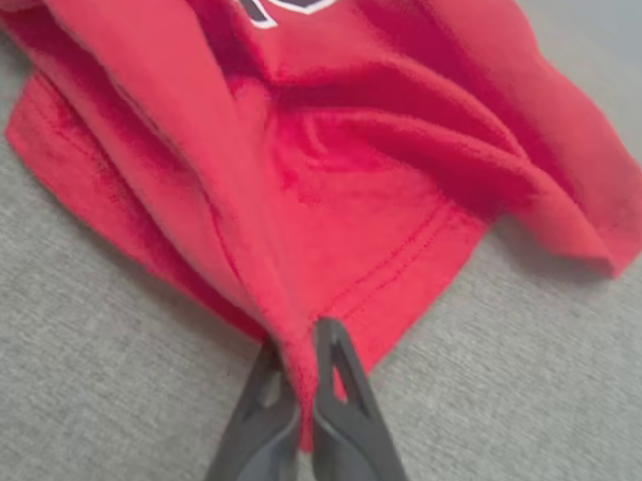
Operator: How far off is point (445, 253) from whoever took this picture?
Robot: About 15.7 cm
Operator: Tell me the distance between point (445, 253) and point (511, 175).
Robot: About 3.2 cm
Operator: Estimate depth: point (26, 362).
Robot: About 10.8 cm
Operator: Of point (426, 20) and point (371, 423), is the latter farther from the camera?
Robot: No
Operator: dist point (26, 362) to point (194, 267)?
Robot: About 4.1 cm
